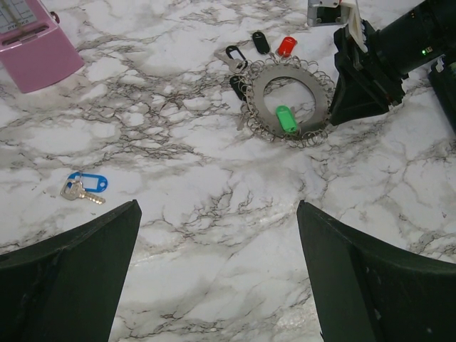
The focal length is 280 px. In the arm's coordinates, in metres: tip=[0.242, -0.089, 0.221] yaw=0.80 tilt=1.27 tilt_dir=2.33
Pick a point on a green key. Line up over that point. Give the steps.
Green key: at (286, 117)
Going straight down, the gripper lands at: (202, 255)
Offset right in the picture ≈ 0.117 m
Offset up in the picture ≈ 0.198 m
Picture right, in the arm's axes = (cos(yaw), sin(yaw)) = (cos(0.80), sin(0.80)) = (0.697, 0.717)
Picture up, in the arm's axes = (-sin(yaw), cos(yaw)) = (-0.717, 0.697)
Move = offset right × picture right + offset up × picture up = 0.117 × (0.697, 0.717) + 0.198 × (-0.717, 0.697) = (-0.060, 0.222) m
Goal = tip + move = (0.242, -0.089) + (-0.060, 0.222) = (0.182, 0.133) m
Distance to move = √((-0.060)² + 0.222²) = 0.230 m
Lined up before moving (within 0.02 m)? 0.230 ≥ 0.02, so no
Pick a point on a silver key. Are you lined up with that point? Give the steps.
Silver key: at (236, 65)
Going straight down, the gripper lands at: (202, 255)
Offset right in the picture ≈ 0.045 m
Offset up in the picture ≈ 0.293 m
Picture right, in the arm's axes = (cos(yaw), sin(yaw)) = (cos(0.80), sin(0.80)) = (0.697, 0.717)
Picture up, in the arm's axes = (-sin(yaw), cos(yaw)) = (-0.717, 0.697)
Move = offset right × picture right + offset up × picture up = 0.045 × (0.697, 0.717) + 0.293 × (-0.717, 0.697) = (-0.179, 0.236) m
Goal = tip + move = (0.242, -0.089) + (-0.179, 0.236) = (0.063, 0.147) m
Distance to move = √((-0.179)² + 0.236²) = 0.296 m
Lined up (within 0.02 m)? 0.296 ≥ 0.02, so no
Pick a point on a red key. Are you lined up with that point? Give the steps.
Red key: at (288, 43)
Going straight down, the gripper lands at: (202, 255)
Offset right in the picture ≈ 0.134 m
Offset up in the picture ≈ 0.347 m
Picture right, in the arm's axes = (cos(yaw), sin(yaw)) = (cos(0.80), sin(0.80)) = (0.697, 0.717)
Picture up, in the arm's axes = (-sin(yaw), cos(yaw)) = (-0.717, 0.697)
Move = offset right × picture right + offset up × picture up = 0.134 × (0.697, 0.717) + 0.347 × (-0.717, 0.697) = (-0.155, 0.338) m
Goal = tip + move = (0.242, -0.089) + (-0.155, 0.338) = (0.087, 0.249) m
Distance to move = √((-0.155)² + 0.338²) = 0.372 m
Lined up (within 0.02 m)? 0.372 ≥ 0.02, so no
